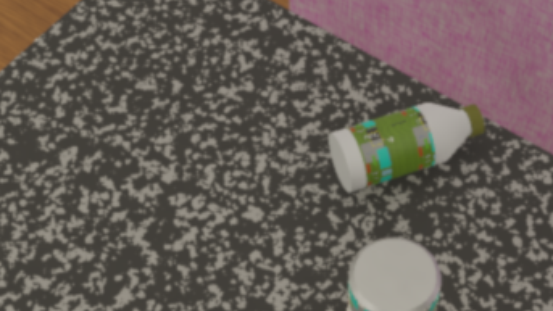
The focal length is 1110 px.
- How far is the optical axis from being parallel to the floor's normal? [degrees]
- 35 degrees
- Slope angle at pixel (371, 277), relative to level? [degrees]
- 0 degrees
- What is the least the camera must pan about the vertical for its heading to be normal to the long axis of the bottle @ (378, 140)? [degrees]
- 20 degrees
